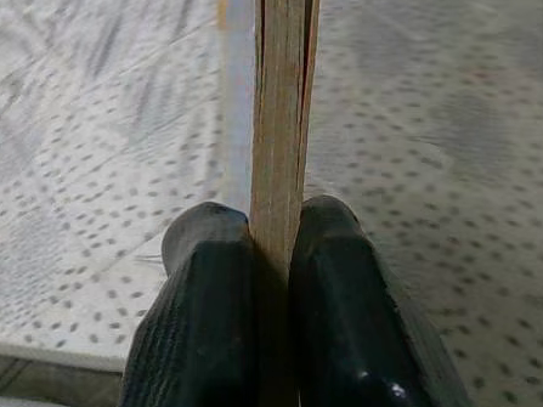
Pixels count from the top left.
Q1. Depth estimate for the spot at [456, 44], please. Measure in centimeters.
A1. about 52.4cm

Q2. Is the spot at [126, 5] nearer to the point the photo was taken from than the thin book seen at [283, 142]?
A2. nope

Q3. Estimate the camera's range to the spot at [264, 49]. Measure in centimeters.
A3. about 7.5cm

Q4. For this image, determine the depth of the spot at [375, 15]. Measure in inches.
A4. about 21.8in

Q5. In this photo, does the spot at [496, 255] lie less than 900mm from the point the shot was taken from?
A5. yep

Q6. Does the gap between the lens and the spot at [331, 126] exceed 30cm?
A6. yep

